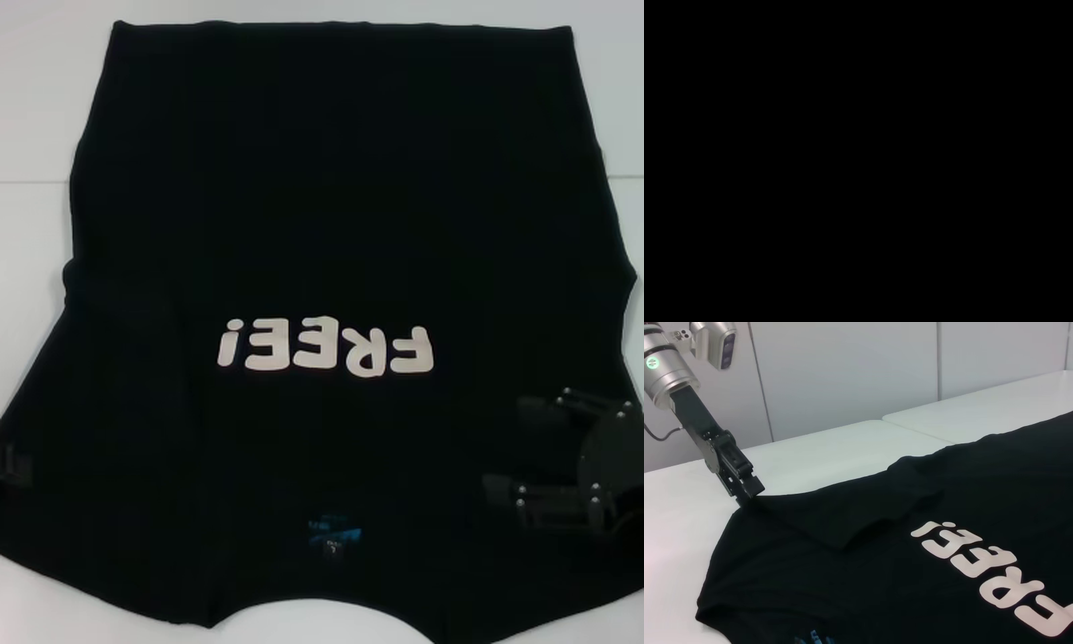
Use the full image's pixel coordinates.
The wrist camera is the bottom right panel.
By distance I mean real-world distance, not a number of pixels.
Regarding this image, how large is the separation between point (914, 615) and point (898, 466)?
293mm

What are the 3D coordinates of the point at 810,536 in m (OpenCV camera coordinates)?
(-0.055, 0.056, 0.434)

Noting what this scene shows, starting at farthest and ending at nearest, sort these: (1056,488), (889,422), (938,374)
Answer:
1. (938,374)
2. (889,422)
3. (1056,488)

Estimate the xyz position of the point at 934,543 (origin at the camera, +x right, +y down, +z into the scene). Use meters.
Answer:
(0.071, 0.059, 0.398)

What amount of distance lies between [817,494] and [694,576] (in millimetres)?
177

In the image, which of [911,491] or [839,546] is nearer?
[839,546]

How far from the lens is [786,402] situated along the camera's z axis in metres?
0.868

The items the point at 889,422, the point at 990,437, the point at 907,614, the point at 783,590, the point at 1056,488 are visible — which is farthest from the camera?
the point at 889,422

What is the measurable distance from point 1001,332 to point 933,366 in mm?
197

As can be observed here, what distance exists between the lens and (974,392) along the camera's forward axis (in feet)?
3.273

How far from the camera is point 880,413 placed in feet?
3.138

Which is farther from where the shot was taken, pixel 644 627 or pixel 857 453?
pixel 857 453

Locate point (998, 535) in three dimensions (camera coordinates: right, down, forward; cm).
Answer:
(13.4, 5.1, 40.1)

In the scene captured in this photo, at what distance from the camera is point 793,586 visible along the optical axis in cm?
35.7

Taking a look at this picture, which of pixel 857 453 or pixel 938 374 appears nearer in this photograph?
pixel 857 453

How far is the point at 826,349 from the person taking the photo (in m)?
0.859

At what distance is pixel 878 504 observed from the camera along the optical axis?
483 millimetres

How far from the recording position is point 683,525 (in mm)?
497

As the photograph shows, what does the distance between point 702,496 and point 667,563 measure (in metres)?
0.167

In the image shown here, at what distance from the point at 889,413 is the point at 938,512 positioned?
1.789 ft

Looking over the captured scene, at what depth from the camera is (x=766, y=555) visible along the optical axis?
1.343 feet

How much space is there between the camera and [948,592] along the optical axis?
1.077 ft

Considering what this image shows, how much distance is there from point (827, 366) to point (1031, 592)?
67.9 cm
